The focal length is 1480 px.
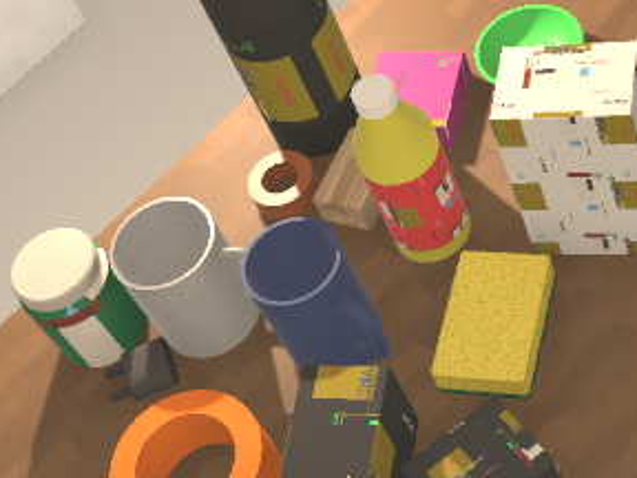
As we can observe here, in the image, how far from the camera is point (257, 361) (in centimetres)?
113.3

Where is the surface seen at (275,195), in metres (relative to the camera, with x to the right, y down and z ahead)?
(-0.034, -0.034, 1.196)

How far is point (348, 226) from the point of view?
1.180 m

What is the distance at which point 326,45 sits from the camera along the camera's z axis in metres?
1.153

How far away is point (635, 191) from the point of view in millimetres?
1015

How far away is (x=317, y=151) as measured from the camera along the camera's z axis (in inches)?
48.24

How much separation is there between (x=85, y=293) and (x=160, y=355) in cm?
7.5

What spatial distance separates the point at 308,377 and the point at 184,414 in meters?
0.109

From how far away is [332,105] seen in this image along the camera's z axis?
3.906 ft

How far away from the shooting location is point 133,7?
270.2cm

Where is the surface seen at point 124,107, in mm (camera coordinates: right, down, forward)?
(-329, -224, 2565)

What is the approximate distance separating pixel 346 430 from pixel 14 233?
1.591 meters

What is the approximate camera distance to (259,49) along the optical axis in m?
1.128
